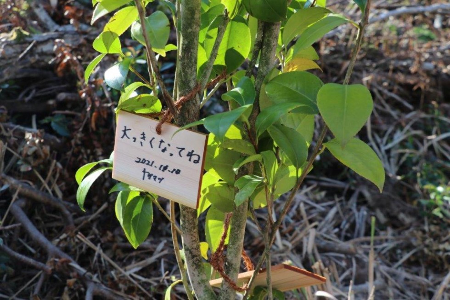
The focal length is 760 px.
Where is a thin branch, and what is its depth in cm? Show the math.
Position in the image: (214, 51)
Opposite edges: (200, 90), (226, 11)
Apparent size = √((226 − 200)² + (90 − 11)²) = 83 px
Physical size ≈ 10.9 cm
Distance from the camera = focal length × physical size / apparent size = 760 × 10.9 / 83 = 99.8 cm
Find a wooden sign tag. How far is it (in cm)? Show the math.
Position in the image: (278, 278)
Opposite edges: (209, 281), (324, 277)
Apparent size = √((324 − 209)² + (281 − 277)²) = 115 px
Physical size ≈ 16.8 cm
Distance from the camera = focal length × physical size / apparent size = 760 × 16.8 / 115 = 111.0 cm
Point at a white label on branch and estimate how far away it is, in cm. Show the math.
Position in the image: (159, 158)
Opposite edges: (116, 131), (200, 184)
Apparent size = √((200 − 116)² + (184 − 131)²) = 99 px
Physical size ≈ 12.9 cm
Distance from the camera = focal length × physical size / apparent size = 760 × 12.9 / 99 = 99.0 cm
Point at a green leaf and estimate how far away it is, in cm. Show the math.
Position in the image: (345, 108)
Opposite edges: (340, 84), (351, 138)
Apparent size = √((351 − 340)² + (138 − 84)²) = 55 px
Physical size ≈ 6.3 cm
Distance from the camera = focal length × physical size / apparent size = 760 × 6.3 / 55 = 87.1 cm
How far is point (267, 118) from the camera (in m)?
0.917
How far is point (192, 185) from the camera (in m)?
0.976
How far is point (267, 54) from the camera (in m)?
1.015
